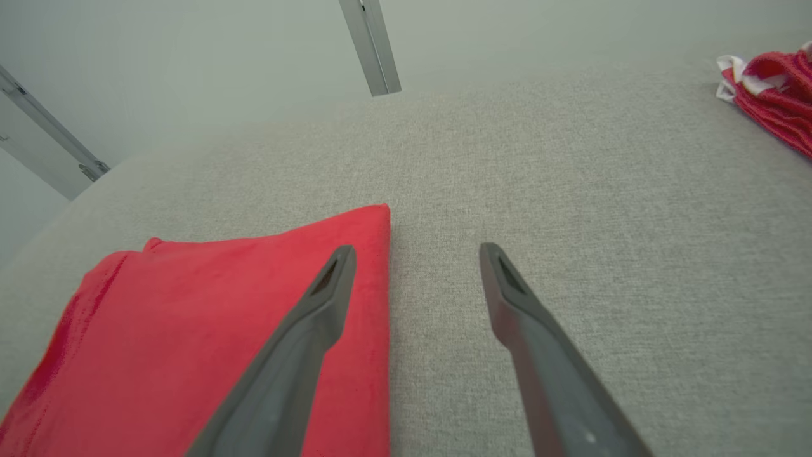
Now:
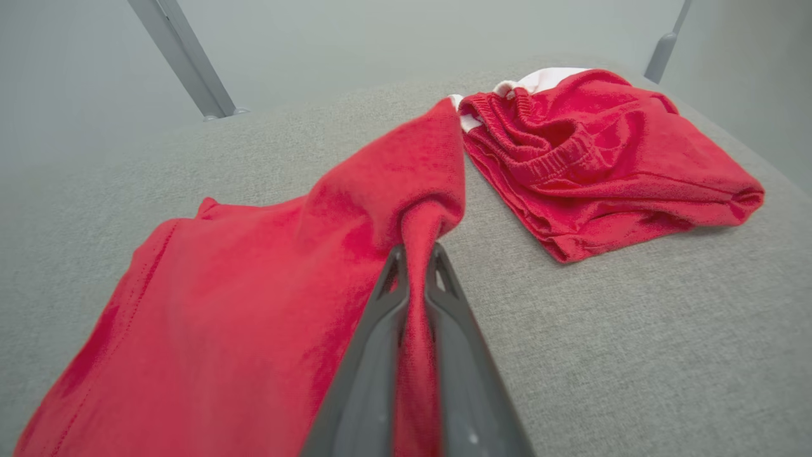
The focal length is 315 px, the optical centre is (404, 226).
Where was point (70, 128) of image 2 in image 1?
[260, 99]
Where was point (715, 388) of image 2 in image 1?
out of view
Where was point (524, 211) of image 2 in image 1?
out of view
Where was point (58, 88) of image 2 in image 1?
[258, 62]
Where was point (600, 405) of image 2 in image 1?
out of view
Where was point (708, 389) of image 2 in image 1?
out of view
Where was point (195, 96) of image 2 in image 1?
[368, 75]
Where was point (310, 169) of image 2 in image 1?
[556, 124]
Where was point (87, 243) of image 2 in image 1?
[338, 176]
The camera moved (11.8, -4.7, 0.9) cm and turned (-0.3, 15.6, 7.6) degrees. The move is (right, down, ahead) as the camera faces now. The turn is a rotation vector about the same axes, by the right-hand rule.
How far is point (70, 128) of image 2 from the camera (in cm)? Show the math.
Same point in image 1: (260, 99)
Lens distortion: too large to triangulate
Estimated depth: about 62.4 cm
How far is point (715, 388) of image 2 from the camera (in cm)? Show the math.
Same point in image 1: out of view, so can't triangulate
Estimated depth: about 14.1 cm
